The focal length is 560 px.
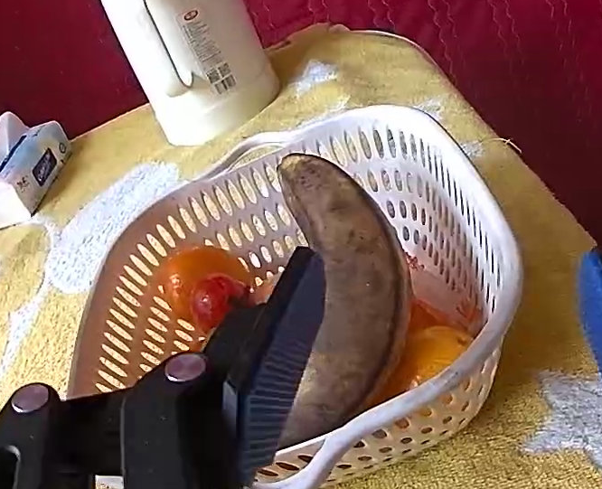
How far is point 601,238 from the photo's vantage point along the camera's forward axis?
1.004m

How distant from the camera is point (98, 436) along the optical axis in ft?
0.279

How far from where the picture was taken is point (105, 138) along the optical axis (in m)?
0.607

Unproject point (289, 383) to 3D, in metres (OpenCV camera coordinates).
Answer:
(-0.003, 0.026, 0.104)

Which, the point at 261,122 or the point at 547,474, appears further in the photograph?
the point at 261,122

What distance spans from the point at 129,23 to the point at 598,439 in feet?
1.477

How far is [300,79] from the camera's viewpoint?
0.508 metres

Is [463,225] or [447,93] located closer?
[463,225]

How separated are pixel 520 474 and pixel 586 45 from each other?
0.914m

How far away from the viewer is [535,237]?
0.251 metres

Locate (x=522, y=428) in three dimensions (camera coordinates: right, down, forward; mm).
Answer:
(75, 71, 184)

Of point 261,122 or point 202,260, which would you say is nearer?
point 202,260

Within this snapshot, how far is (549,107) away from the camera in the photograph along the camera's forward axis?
90.8 centimetres

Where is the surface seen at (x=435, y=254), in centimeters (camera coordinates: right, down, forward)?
(6.0, 0.5, 24.5)

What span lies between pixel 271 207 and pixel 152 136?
33.2cm

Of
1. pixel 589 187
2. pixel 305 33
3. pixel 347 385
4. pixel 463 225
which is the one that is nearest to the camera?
pixel 347 385

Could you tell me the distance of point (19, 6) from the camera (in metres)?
0.974

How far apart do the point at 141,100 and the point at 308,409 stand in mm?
969

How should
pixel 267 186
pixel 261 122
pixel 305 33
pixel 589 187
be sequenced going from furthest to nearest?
pixel 589 187 > pixel 305 33 > pixel 261 122 > pixel 267 186

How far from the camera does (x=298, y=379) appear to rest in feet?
0.352

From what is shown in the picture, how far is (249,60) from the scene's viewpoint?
0.486m

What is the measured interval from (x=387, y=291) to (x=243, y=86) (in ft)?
1.179

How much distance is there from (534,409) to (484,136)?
7.84 inches
